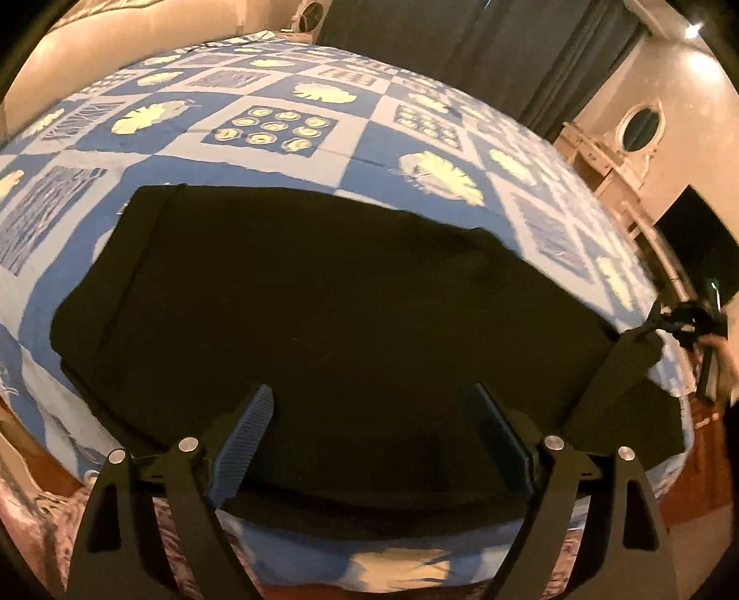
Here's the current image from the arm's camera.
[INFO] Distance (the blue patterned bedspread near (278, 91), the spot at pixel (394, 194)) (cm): 36.8
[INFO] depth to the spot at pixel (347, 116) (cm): 39.8
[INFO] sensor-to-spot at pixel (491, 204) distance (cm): 36.1
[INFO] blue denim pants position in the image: not found
